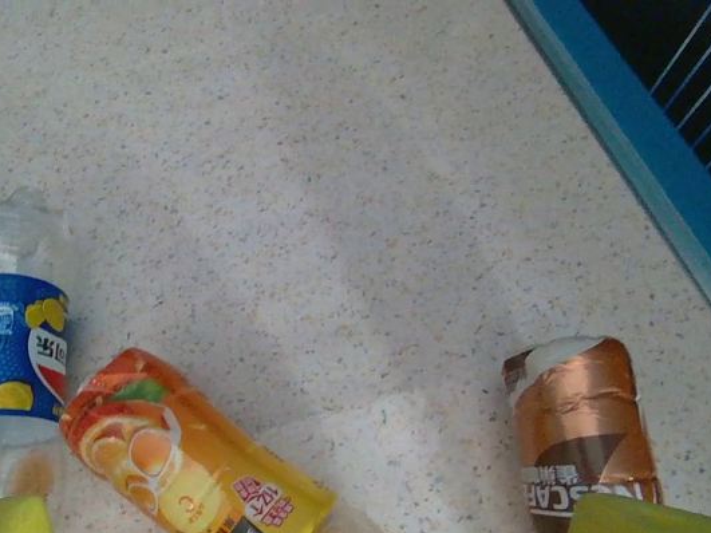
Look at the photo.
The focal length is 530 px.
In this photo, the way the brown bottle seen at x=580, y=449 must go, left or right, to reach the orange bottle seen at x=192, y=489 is left.
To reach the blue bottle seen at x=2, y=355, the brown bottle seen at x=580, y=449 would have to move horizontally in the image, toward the left.
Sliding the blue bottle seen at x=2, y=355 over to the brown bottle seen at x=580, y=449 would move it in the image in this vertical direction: down.
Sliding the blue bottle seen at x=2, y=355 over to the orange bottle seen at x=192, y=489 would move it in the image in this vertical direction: down.
